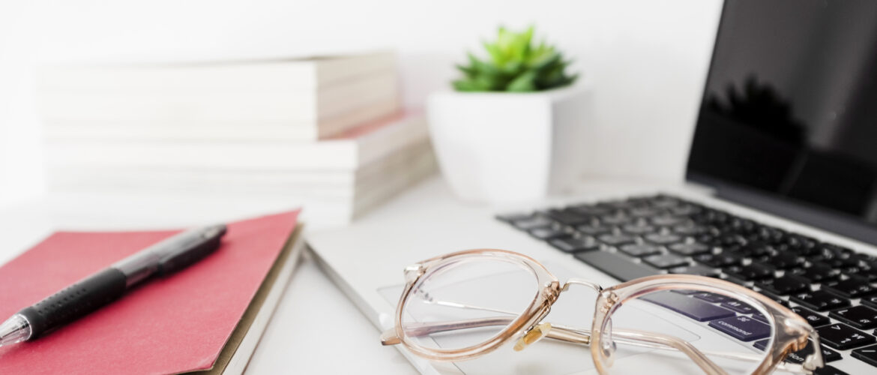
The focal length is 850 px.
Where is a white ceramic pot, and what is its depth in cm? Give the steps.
Pixel: (510, 142)
Edges: (434, 145), (585, 139)
Size in the image = √((585 - 434)² + (145 - 139)²) = 151 px
Real size ≈ 8.4 cm
Distance from the camera = focal length · real size / size in the image = 850 · 8.4 / 151 = 47.3 cm
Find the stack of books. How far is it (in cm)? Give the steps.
Pixel: (237, 130)
Edges: (45, 123), (427, 137)
Size in the image = √((427 - 45)² + (137 - 123)²) = 382 px
Real size ≈ 21.2 cm
Distance from the camera = focal length · real size / size in the image = 850 · 21.2 / 382 = 47.2 cm
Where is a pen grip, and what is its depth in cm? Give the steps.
Pixel: (75, 301)
Edges: (30, 323), (124, 276)
Size in the image = √((124 - 30)² + (323 - 276)²) = 105 px
Real size ≈ 4.0 cm
Distance from the camera = focal length · real size / size in the image = 850 · 4.0 / 105 = 32.4 cm
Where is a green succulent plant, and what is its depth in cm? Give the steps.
Pixel: (515, 66)
Edges: (459, 70), (569, 61)
Size in the image = √((569 - 459)² + (70 - 61)²) = 110 px
Real size ≈ 6.3 cm
Distance from the camera = focal length · real size / size in the image = 850 · 6.3 / 110 = 48.7 cm
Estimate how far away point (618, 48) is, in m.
0.537
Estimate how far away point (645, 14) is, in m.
0.521
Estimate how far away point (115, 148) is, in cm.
48.2
